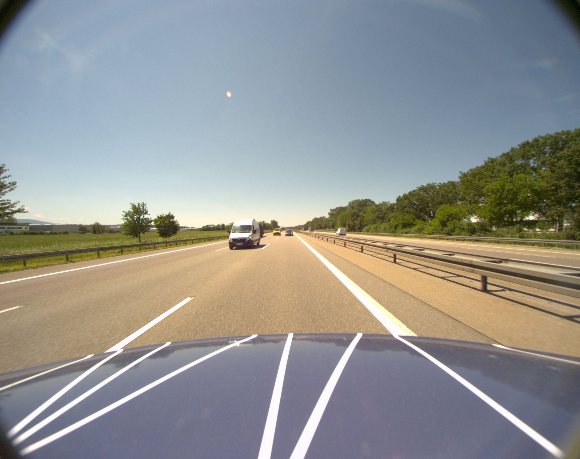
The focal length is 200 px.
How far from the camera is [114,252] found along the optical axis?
1783 cm

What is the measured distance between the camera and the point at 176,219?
3322 cm

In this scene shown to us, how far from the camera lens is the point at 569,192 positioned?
17.8 m

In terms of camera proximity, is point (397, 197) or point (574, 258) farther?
point (397, 197)

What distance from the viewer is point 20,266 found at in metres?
11.7

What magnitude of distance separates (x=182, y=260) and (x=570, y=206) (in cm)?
3297

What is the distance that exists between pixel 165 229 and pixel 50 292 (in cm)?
2931

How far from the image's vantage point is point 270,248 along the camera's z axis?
17.5 metres

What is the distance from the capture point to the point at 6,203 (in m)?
13.3

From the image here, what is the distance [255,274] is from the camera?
7.59 m

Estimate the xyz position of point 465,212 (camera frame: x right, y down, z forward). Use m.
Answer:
(27.88, -3.00, 32.47)

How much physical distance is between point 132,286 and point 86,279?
10.3 ft

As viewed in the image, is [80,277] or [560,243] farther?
[560,243]

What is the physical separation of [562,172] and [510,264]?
59.9ft

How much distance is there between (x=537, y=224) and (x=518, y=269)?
27.6m

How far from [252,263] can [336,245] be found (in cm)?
1086

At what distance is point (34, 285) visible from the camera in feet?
23.6

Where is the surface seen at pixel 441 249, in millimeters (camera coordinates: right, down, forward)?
(12190, 1424, 16494)

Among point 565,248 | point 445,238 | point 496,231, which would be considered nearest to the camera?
point 565,248

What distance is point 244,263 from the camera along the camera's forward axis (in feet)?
34.5

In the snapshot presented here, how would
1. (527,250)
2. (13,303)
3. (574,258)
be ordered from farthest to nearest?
(527,250), (574,258), (13,303)

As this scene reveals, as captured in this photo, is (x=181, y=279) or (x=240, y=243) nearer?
(x=181, y=279)

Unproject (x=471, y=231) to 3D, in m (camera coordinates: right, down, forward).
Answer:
(24.56, 0.01, 27.75)
